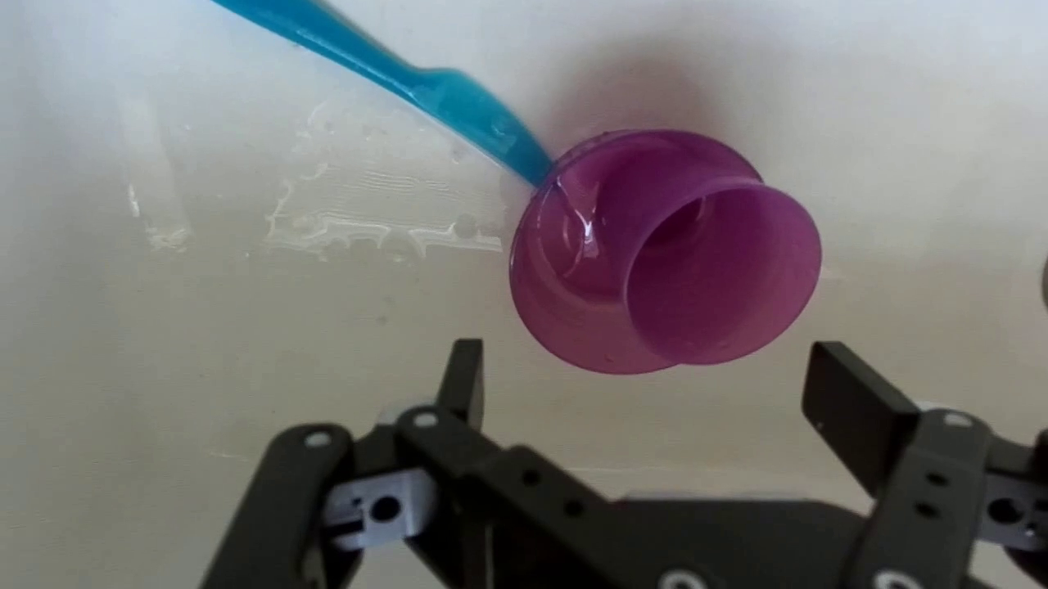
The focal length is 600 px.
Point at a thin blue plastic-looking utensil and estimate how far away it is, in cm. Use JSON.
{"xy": [443, 96], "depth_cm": 26.6}
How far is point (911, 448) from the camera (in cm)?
9.9
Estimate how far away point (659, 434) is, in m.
0.38
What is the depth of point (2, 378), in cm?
27.2
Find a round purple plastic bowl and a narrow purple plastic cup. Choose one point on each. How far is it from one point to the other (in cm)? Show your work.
Round purple plastic bowl: pixel (565, 287), depth: about 31.5 cm
Narrow purple plastic cup: pixel (720, 270), depth: about 28.8 cm
Difference in the image plane: about 7.3 cm
Depth difference = 31.5 - 28.8 = 2.7 cm
Straight-line distance = sqrt(difference in the image plane^2 + depth difference^2) = sqrt(7.3^2 + 2.7^2) = 7.8 cm
